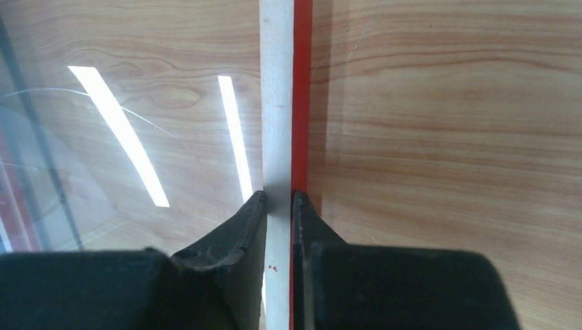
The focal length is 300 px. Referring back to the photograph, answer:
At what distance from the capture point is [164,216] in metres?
0.230

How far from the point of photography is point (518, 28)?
0.327ft

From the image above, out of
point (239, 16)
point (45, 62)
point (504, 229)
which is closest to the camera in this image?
point (504, 229)

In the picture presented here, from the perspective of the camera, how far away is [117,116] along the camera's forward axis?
221 millimetres

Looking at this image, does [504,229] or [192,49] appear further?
[192,49]

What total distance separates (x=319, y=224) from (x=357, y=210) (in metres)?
0.057

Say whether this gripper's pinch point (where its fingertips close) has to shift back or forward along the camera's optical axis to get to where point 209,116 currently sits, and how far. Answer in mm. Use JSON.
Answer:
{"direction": "forward", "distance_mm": 28}

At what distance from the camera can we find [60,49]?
0.758ft

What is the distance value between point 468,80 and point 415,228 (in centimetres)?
6.8

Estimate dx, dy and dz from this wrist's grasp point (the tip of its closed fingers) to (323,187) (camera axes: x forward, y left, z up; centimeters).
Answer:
(0.5, -2.5, 0.5)

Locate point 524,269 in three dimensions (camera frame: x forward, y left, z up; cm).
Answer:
(12.0, -9.8, -4.4)

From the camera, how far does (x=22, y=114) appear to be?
0.957 feet

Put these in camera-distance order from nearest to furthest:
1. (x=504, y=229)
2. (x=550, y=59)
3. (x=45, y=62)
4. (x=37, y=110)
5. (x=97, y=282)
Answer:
(x=97, y=282) < (x=550, y=59) < (x=504, y=229) < (x=45, y=62) < (x=37, y=110)

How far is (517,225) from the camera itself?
0.117m

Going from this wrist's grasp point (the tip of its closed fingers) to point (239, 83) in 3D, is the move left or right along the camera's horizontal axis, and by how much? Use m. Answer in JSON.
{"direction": "left", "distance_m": 0.021}

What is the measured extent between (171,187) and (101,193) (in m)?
0.099

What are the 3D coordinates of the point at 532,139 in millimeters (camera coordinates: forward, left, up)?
(107, -89, 9)

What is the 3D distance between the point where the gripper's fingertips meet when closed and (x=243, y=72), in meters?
0.069

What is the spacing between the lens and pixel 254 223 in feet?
0.329

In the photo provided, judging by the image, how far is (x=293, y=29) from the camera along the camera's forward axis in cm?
12.0

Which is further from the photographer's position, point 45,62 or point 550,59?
point 45,62

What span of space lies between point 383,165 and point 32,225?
43.4 cm

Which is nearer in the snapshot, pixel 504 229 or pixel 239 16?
pixel 504 229

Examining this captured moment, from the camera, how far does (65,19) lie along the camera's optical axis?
0.712ft

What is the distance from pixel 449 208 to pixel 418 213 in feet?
0.043

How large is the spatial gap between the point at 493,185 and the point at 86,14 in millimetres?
265

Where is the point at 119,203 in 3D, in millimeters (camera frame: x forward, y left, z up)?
(257, 148, -36)
